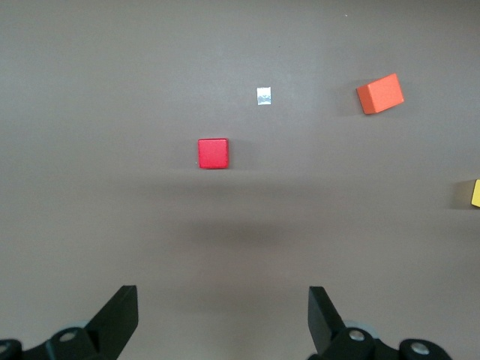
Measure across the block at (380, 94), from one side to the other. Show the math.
True span ≈ 5.0 cm
Edges: (375, 80), (386, 109)
Apparent span = √((386 − 375)² + (109 − 80)²) = 31 px
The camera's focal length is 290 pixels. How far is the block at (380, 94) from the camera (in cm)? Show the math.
Distance = focal length × true span ÷ apparent span = 290 × 5.0 ÷ 31 = 46.8 cm
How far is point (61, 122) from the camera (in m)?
0.531
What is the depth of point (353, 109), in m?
0.524
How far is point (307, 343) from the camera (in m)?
0.607
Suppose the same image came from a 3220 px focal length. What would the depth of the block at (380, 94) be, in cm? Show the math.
Distance = focal length × true span ÷ apparent span = 3220 × 5.0 ÷ 31 = 519.4 cm
